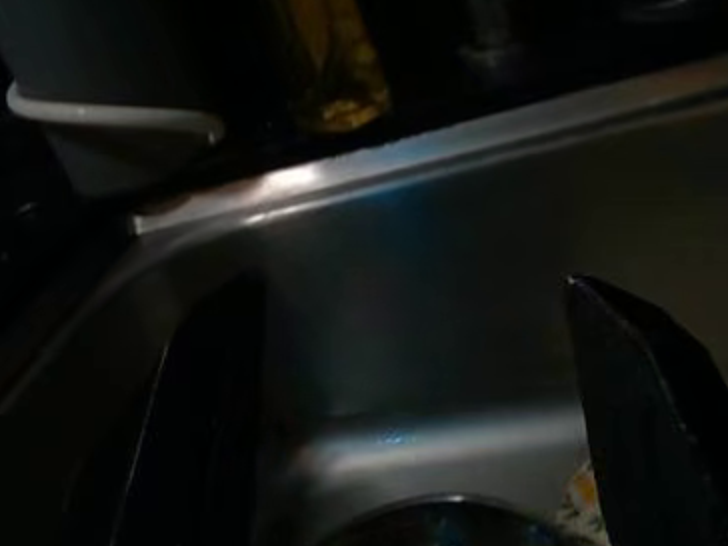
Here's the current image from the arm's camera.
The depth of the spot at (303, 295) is 495 millimetres.
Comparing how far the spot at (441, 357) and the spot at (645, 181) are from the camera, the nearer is the spot at (645, 181).
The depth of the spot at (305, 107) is 499 millimetres.
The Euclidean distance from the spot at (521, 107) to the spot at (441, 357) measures 161 millimetres.
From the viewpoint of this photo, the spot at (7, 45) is 470 millimetres away.
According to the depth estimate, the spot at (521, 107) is 448 millimetres from the camera.
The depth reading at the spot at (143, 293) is 481 millimetres.
